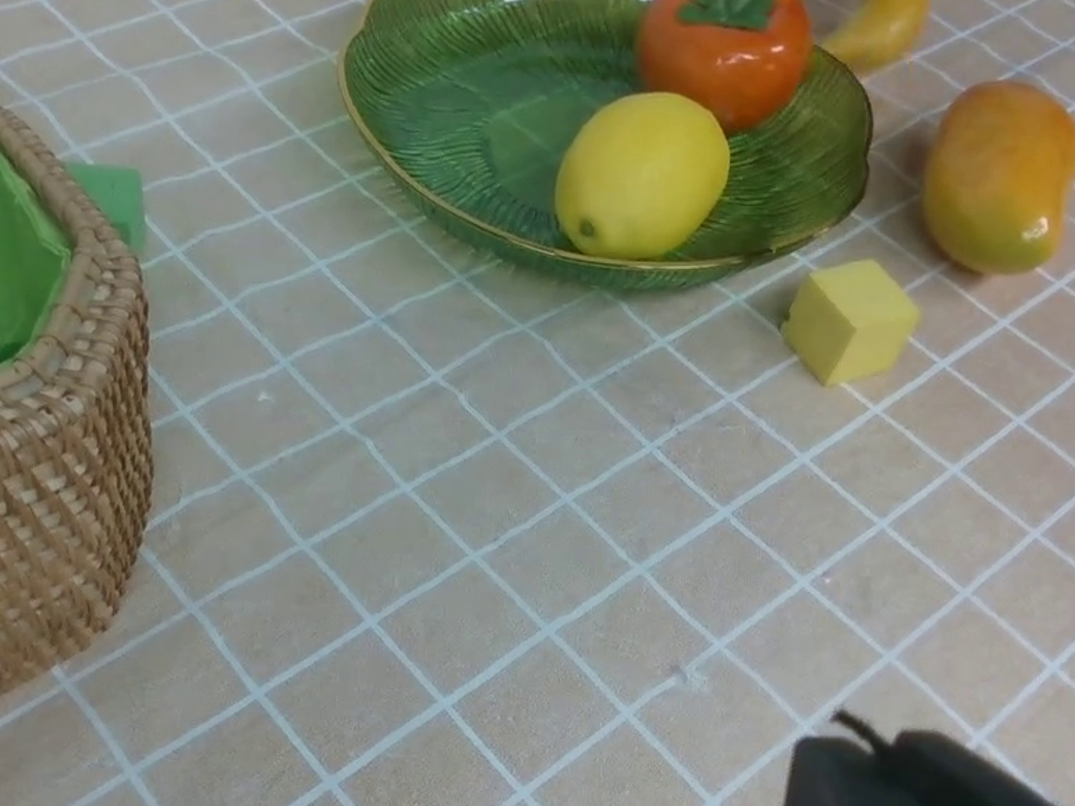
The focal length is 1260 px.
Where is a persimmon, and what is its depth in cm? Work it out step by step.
Pixel: (724, 45)
Edge pixels: (638, 64), (805, 64)
Apparent size = 805 - 638 = 167 px
Real size ≈ 7.8 cm
Distance = focal length · real size / apparent size = 1260 · 7.8 / 167 = 58.9 cm
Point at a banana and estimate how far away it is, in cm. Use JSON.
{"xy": [872, 38], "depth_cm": 66.5}
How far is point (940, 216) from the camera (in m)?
0.575
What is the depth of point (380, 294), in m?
0.555
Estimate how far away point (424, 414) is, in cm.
51.3
